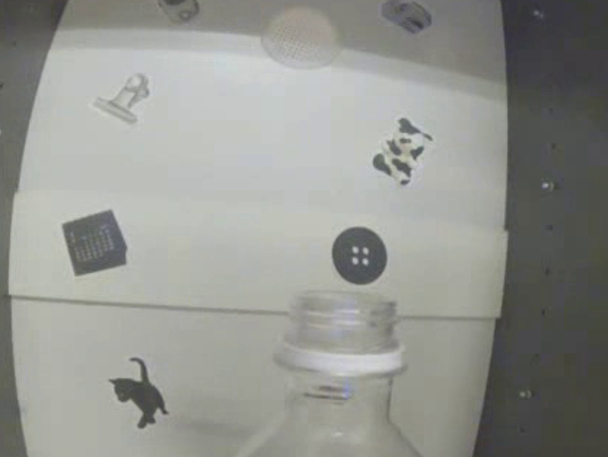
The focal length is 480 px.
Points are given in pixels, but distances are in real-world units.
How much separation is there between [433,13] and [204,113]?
0.230 meters

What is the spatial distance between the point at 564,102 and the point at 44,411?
1.508ft

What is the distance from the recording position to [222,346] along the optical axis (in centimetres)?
31.0

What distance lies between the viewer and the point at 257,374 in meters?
0.312

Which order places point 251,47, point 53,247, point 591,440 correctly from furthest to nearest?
point 251,47 > point 53,247 > point 591,440

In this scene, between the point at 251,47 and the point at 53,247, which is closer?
the point at 53,247

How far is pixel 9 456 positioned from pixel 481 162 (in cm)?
44.6

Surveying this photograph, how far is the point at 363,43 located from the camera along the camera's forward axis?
0.355m

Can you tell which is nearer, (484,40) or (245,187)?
(245,187)

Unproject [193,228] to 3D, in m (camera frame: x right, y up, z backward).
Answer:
(-0.076, 0.001, -0.313)

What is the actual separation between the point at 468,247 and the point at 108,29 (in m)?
0.346

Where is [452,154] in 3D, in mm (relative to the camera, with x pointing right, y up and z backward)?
(118, 70, -357)

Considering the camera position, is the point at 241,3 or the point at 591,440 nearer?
the point at 591,440

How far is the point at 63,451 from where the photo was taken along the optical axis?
0.917 feet

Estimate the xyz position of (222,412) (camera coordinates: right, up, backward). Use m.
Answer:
(-0.060, -0.147, -0.305)

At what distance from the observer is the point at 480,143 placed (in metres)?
0.363

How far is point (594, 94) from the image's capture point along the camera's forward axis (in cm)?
26.3

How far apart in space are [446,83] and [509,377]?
27.6cm

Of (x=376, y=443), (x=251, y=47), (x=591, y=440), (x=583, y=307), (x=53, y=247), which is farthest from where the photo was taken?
(x=251, y=47)

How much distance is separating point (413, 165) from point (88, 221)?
9.53 inches

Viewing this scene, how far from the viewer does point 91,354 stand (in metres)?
0.291

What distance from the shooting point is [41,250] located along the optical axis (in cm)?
28.8

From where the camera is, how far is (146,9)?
324mm
